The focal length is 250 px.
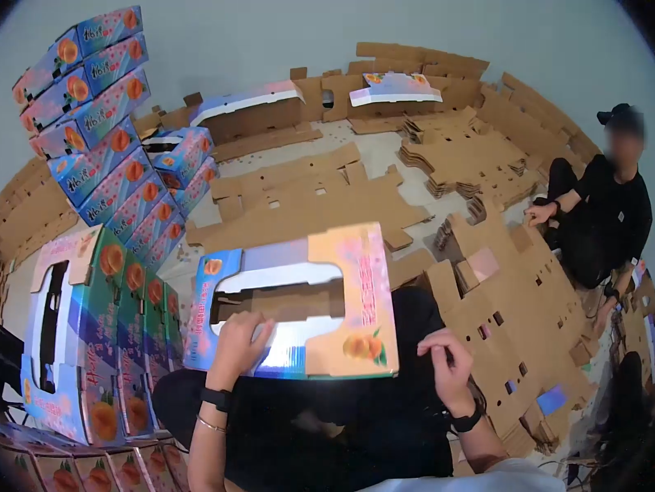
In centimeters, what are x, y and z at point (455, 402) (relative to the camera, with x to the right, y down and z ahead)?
(18.0, 21.8, 26.7)

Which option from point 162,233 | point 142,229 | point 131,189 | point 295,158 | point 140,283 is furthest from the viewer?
point 295,158

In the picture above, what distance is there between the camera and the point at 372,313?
1.148 ft

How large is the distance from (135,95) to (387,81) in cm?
112.0

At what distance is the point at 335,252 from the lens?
421 mm

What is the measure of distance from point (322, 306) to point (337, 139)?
34.19 inches

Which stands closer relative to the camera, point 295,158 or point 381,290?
point 381,290

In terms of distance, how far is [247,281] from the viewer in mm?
446

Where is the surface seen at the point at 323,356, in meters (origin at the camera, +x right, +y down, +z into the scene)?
(-0.005, 0.157, 0.336)

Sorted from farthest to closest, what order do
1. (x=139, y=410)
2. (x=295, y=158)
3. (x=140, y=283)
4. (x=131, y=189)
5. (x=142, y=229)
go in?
(x=295, y=158) > (x=142, y=229) > (x=131, y=189) > (x=140, y=283) > (x=139, y=410)

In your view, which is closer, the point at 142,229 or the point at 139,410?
the point at 139,410

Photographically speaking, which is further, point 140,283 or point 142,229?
point 142,229

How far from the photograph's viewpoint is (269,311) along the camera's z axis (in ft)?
1.66

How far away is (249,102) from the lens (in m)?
0.84

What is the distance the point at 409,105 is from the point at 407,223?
90.2 cm

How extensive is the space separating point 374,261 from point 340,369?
0.17 m

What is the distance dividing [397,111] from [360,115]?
25.1 cm

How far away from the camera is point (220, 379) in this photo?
0.32m

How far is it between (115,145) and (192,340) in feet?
1.63

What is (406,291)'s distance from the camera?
0.67m

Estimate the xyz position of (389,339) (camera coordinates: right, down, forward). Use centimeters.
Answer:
(8.6, 12.9, 32.3)

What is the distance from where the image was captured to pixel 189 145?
2.454 feet

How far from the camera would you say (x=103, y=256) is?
0.32m
